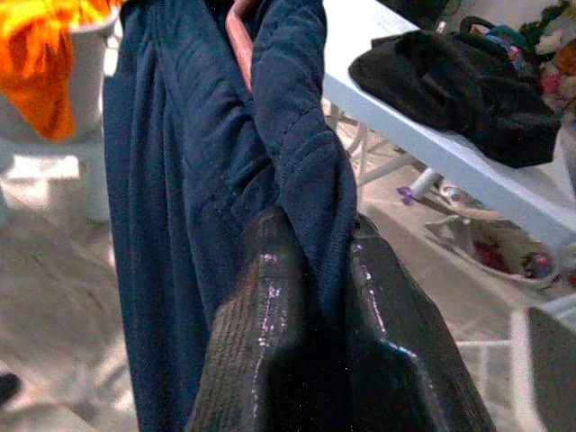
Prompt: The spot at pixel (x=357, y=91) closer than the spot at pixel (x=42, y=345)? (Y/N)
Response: Y.

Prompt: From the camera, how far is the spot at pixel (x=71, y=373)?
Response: Maybe 33.1 in.

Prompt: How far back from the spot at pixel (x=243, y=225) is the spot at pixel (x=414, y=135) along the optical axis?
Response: Around 19.1 in deeper.

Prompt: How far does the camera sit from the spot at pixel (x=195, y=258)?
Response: Approximately 4.3 in.

